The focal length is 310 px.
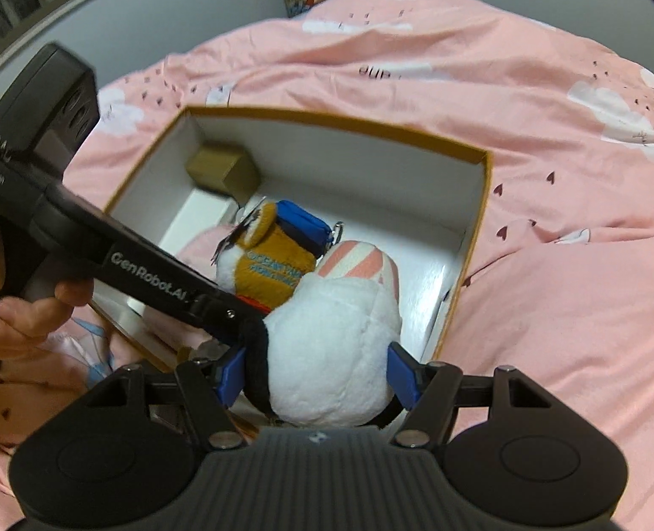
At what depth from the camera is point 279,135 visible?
273 millimetres

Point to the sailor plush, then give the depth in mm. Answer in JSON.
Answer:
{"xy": [274, 258], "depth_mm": 185}

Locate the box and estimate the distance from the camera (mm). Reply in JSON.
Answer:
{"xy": [337, 124], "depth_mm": 232}

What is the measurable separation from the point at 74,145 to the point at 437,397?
20.0cm

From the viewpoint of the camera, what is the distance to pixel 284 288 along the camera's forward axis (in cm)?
18.8

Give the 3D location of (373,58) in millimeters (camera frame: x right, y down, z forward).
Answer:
(75, -330, 428)

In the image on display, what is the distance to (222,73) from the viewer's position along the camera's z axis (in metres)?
0.467

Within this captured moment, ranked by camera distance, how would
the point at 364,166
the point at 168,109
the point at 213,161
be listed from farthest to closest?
1. the point at 168,109
2. the point at 213,161
3. the point at 364,166

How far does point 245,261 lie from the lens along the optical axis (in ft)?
0.591

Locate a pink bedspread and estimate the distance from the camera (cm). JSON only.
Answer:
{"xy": [537, 240], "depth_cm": 25.9}

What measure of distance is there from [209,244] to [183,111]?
5.88 inches

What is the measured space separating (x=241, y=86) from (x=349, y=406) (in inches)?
18.75

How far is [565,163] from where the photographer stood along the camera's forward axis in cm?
28.5

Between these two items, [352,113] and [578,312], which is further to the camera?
[352,113]

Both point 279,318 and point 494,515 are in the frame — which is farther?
point 279,318

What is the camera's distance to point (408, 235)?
0.296 meters

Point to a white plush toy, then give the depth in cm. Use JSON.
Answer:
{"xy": [334, 350], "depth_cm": 12.6}

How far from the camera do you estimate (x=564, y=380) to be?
0.492 ft

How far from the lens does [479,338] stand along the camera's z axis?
207mm

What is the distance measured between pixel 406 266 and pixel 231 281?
16.4 cm

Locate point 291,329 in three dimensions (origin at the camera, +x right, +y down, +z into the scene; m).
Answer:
(-0.015, 0.026, 0.130)
